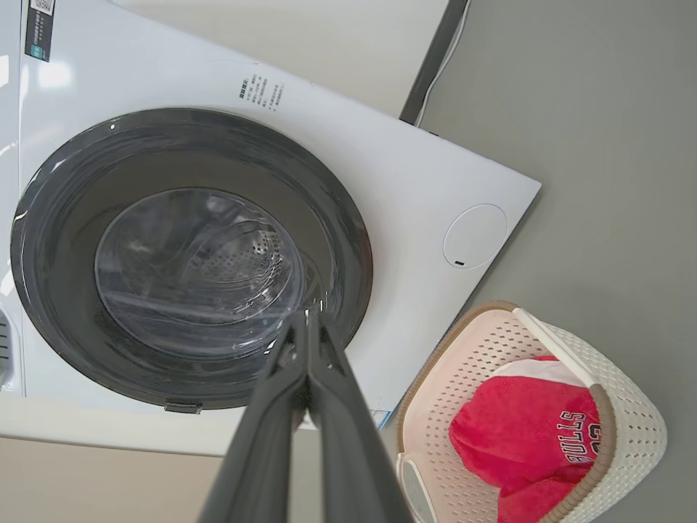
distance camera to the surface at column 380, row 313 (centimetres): 58.8
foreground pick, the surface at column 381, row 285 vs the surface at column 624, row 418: surface at column 624, row 418
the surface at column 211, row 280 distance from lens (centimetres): 51.9
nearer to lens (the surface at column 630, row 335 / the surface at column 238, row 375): surface at column 630, row 335
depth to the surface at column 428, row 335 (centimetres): 64.2
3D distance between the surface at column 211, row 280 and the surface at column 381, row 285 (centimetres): 25.9
